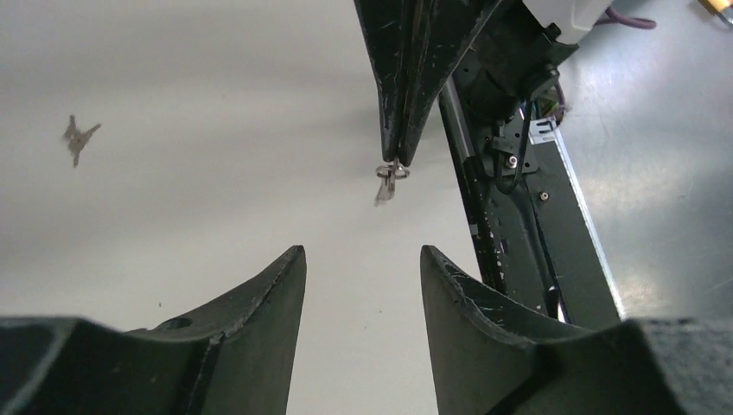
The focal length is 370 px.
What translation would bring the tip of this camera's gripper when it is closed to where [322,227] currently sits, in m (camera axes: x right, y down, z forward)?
(-0.049, 0.004, 0.260)

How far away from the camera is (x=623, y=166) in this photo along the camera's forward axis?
0.466 metres

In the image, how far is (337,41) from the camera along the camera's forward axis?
1.612ft

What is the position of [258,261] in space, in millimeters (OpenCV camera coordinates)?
(-117, 56, 391)

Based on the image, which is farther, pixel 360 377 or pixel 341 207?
pixel 341 207

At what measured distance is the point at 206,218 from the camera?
1.314 ft

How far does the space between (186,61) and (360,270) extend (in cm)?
33.7

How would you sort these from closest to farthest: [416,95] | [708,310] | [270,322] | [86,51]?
[270,322], [416,95], [708,310], [86,51]

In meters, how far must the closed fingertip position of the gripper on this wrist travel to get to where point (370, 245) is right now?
0.260

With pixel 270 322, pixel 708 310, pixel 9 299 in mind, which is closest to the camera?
pixel 270 322

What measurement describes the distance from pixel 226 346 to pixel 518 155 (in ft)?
1.439

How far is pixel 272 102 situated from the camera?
1.486 ft

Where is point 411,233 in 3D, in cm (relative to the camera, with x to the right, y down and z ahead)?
(4.8, 2.8, 41.7)

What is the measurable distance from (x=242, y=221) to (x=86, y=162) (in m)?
0.188

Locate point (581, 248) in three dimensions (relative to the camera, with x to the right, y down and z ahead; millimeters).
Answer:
(243, 46, 424)

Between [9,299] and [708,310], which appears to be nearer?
[9,299]

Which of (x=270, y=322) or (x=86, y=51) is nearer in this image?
(x=270, y=322)

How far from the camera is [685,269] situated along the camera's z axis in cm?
42.9

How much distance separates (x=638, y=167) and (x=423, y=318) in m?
0.340

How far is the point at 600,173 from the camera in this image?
459 mm

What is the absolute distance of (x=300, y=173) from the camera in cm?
42.7

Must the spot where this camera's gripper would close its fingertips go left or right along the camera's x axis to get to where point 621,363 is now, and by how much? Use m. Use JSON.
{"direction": "right", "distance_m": 0.027}

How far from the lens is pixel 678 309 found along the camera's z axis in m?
0.413

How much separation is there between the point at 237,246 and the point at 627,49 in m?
0.593

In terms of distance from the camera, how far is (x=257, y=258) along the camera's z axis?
15.43 inches

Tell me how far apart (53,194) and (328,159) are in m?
0.296

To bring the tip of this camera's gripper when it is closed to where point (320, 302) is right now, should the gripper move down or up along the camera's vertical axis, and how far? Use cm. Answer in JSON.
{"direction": "down", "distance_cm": 7.9}
